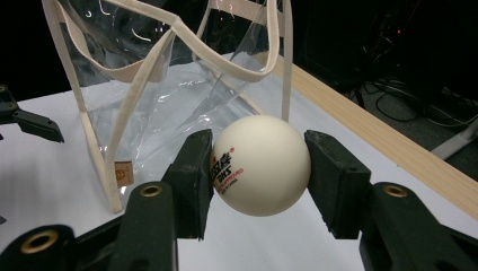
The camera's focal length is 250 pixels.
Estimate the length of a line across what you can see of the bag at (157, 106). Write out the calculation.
Actual size ≈ 31.8 cm
Endpoints: (78, 106), (288, 106)
Apparent size = 288 - 78 = 210 px
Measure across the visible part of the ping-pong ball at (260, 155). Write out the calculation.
Actual size ≈ 3.7 cm
Endpoints: (260, 115), (260, 216)
Apparent size = 216 - 115 = 101 px
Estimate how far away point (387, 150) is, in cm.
38.2
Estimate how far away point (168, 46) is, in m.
0.21
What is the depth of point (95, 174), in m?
0.31
